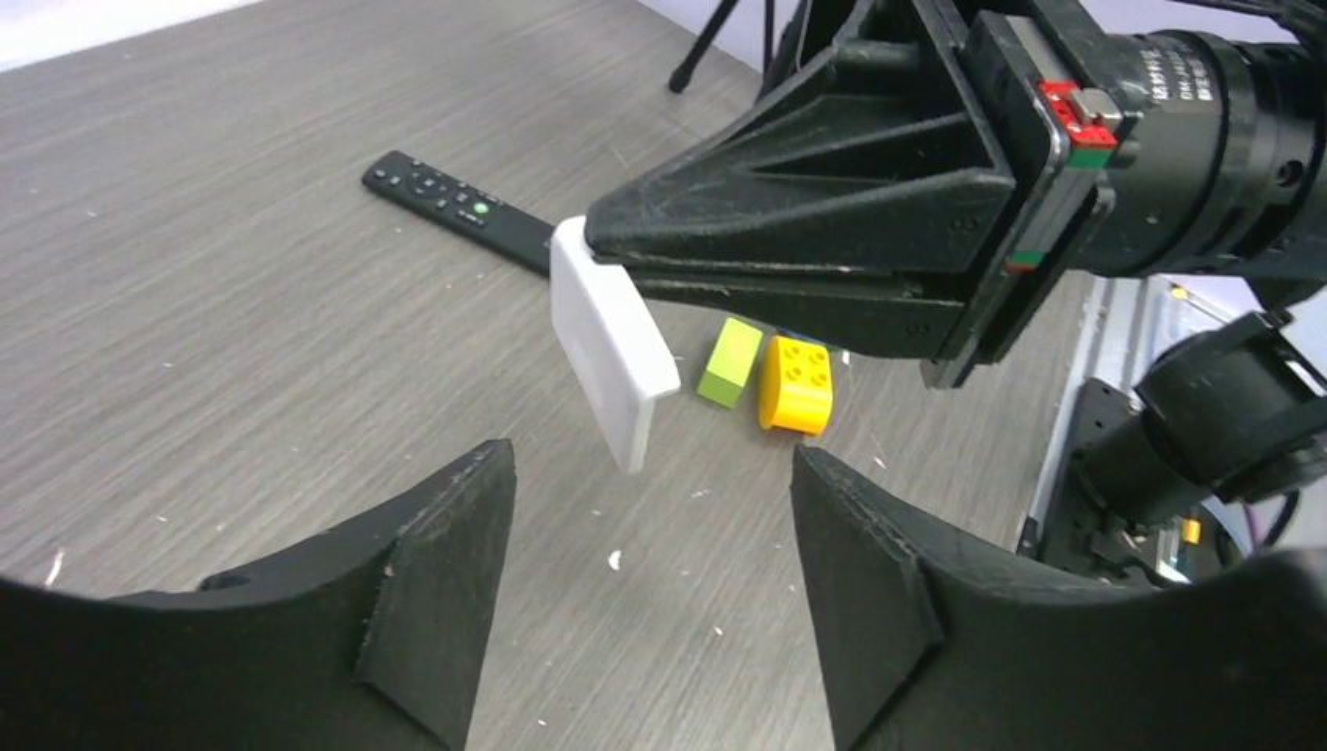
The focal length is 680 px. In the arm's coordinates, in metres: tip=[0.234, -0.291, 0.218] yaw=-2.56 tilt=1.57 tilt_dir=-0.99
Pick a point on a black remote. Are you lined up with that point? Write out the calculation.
Black remote: at (412, 183)
Going straight down, the gripper lands at: (649, 459)
Gap right in the image ≈ -0.129 m
Gap up in the image ≈ 0.308 m
Image right, in the arm's axes = (cos(yaw), sin(yaw)) = (cos(-2.56), sin(-2.56)) = (-0.836, -0.549)
Image up, in the arm's axes = (-sin(yaw), cos(yaw)) = (0.549, -0.836)
Move = gap right × image right + gap up × image up = -0.129 × (-0.836, -0.549) + 0.308 × (0.549, -0.836) = (0.277, -0.187) m
Goal = tip + move = (0.234, -0.291) + (0.277, -0.187) = (0.511, -0.478) m
Length of the move = √(0.277² + (-0.187)²) = 0.334 m
Lined up (within 0.02 m)? 0.334 ≥ 0.02, so no
